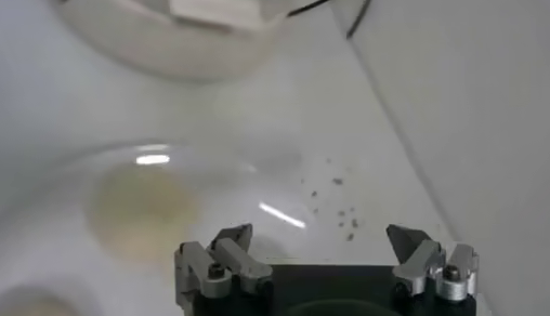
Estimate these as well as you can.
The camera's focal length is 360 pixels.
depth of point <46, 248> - 10.8in
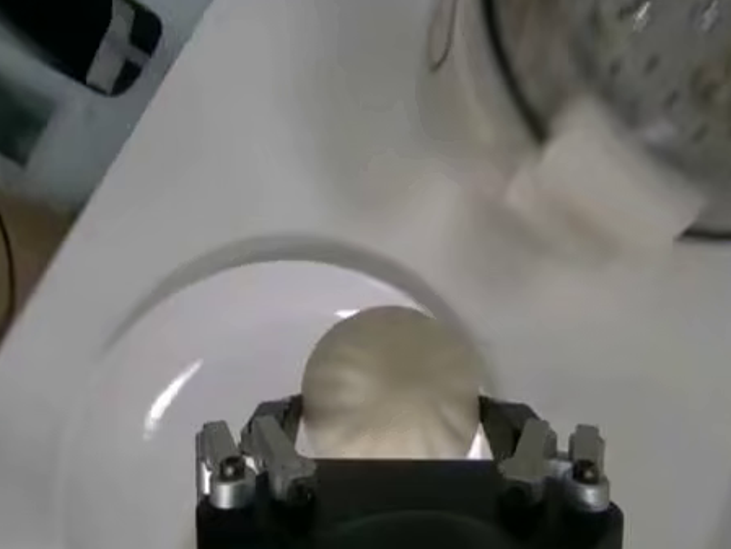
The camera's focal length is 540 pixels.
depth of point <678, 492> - 18.1in
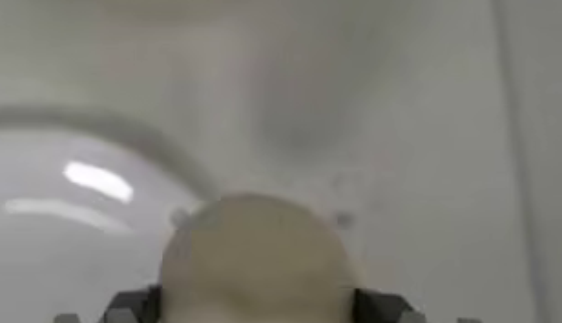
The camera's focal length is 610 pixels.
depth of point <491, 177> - 18.6in
